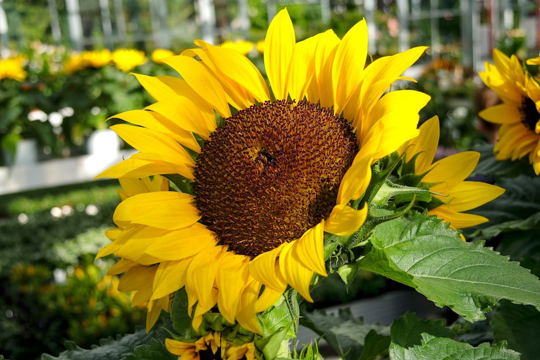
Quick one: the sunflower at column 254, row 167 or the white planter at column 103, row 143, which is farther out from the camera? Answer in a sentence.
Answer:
Measured from the camera, the farther of the white planter at column 103, row 143 and the sunflower at column 254, row 167 is the white planter.
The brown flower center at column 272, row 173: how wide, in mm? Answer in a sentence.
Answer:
The width across the brown flower center at column 272, row 173 works out to 99 mm.
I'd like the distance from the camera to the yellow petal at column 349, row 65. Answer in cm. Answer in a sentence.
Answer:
The camera is separated from the yellow petal at column 349, row 65 by 52.3 cm.
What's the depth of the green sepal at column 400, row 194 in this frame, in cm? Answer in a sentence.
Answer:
Relative to the camera, the green sepal at column 400, row 194 sits at a depth of 50.6 cm.
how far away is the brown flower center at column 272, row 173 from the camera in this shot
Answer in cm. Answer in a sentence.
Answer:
Seen from the camera, the brown flower center at column 272, row 173 lies at a depth of 51.4 cm.
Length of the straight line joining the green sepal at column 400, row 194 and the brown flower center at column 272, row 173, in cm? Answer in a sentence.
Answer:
A string stretched from the green sepal at column 400, row 194 to the brown flower center at column 272, row 173 would measure 7.3 cm.
